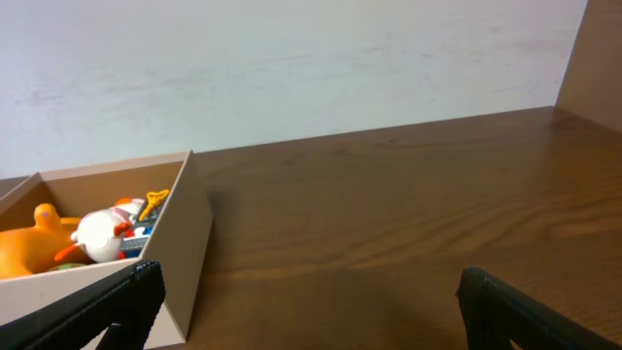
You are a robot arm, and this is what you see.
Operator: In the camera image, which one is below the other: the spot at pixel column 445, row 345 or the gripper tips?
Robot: the spot at pixel column 445, row 345
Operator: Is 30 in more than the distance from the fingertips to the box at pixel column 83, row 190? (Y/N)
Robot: Y
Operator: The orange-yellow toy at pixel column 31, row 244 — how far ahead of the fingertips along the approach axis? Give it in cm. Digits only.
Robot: 15.6
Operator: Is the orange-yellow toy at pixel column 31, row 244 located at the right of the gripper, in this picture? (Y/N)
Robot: N
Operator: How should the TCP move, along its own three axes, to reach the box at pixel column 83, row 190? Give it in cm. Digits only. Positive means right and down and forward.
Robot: -27.3, 10.4, 26.1
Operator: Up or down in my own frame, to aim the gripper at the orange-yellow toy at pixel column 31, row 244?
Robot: down
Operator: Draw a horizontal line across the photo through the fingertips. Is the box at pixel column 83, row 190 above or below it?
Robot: above
